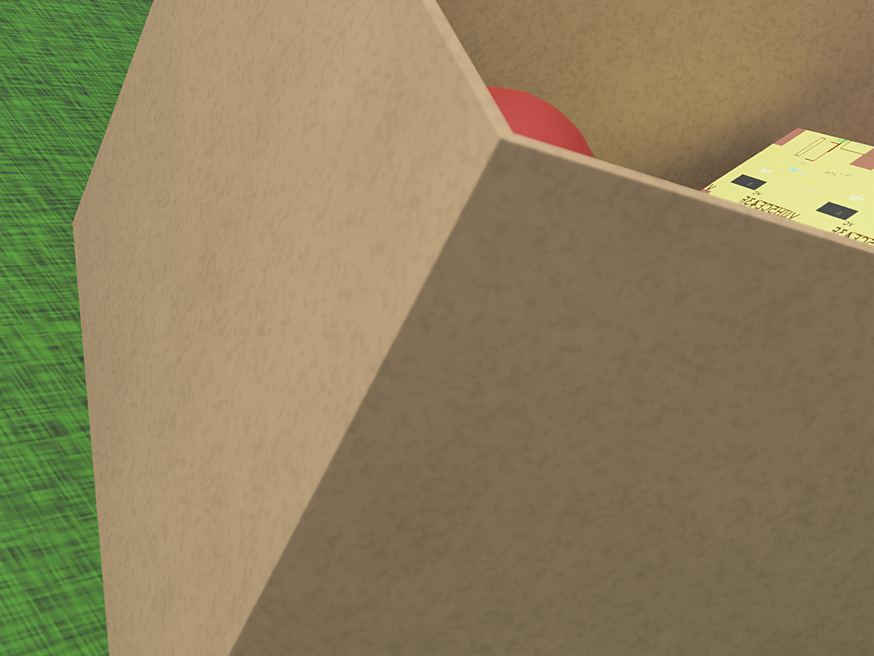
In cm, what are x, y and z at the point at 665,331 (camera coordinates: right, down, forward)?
(4.9, 0.1, 29.7)

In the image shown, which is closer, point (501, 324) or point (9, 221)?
point (501, 324)

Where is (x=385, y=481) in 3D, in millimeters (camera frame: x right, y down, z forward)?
(-11, 33, 303)

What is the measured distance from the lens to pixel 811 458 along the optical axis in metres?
0.334

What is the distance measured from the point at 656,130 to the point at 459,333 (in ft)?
1.219

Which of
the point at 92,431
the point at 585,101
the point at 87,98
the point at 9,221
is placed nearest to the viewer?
the point at 92,431

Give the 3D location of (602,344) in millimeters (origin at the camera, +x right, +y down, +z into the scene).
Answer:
(35, 3, 294)

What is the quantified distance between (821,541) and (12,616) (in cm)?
23.0

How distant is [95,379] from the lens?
49.6 centimetres

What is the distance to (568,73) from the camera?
601mm

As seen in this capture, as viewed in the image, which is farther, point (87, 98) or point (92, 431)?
point (87, 98)

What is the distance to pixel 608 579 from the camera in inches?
13.50

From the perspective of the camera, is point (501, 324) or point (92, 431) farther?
point (92, 431)

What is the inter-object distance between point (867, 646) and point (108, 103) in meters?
0.460

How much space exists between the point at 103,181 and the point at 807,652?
32.4cm

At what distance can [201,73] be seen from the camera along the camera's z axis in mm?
454

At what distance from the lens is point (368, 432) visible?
0.962ft

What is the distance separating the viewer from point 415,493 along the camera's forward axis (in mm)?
308

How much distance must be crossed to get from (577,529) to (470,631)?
3.9 cm

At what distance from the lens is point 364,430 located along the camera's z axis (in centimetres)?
29.2

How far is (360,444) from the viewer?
11.60 inches

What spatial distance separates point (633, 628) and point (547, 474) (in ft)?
0.219

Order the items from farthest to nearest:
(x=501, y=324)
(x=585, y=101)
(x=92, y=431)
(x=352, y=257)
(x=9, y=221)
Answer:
(x=585, y=101) → (x=9, y=221) → (x=92, y=431) → (x=352, y=257) → (x=501, y=324)
